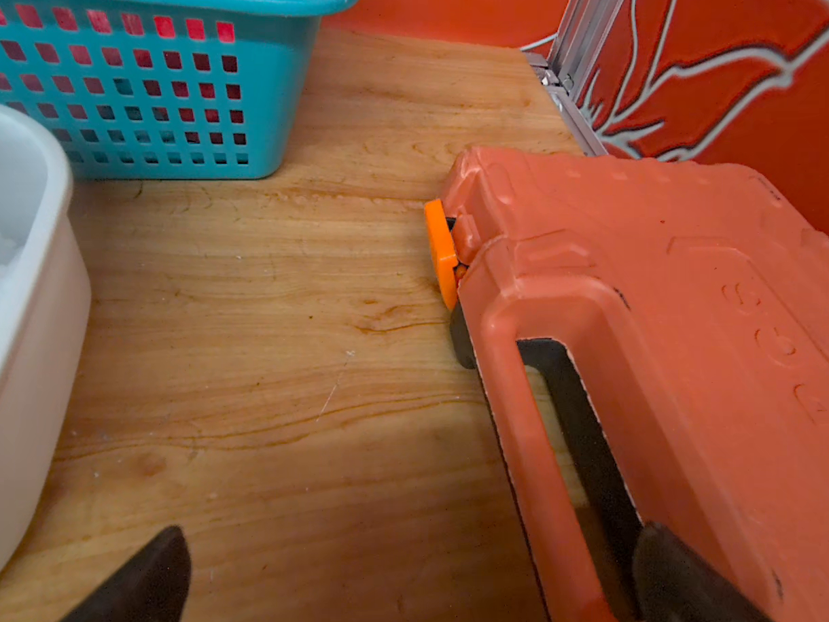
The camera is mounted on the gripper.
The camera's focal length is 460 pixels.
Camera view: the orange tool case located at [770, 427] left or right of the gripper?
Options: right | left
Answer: right
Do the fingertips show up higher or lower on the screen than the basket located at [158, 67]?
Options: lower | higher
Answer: lower
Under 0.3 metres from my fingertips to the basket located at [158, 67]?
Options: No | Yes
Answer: Yes
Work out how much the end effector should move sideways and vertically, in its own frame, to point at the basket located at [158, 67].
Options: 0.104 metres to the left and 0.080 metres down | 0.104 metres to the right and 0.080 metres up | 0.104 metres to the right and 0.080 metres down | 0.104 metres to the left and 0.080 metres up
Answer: 0.104 metres to the left and 0.080 metres up
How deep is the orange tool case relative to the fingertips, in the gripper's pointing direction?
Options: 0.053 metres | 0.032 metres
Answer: 0.053 metres
